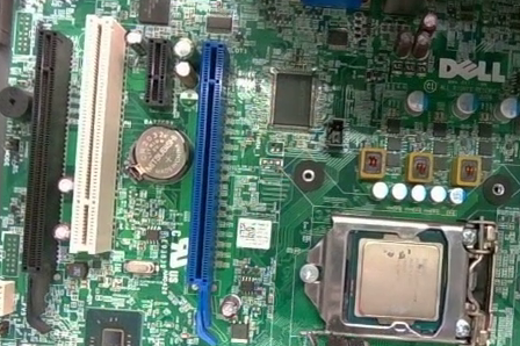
| the cpu at (398, 280) depth estimate | 6.9 inches |
| breadth of the cpu at (398, 280) | 1.3 inches |
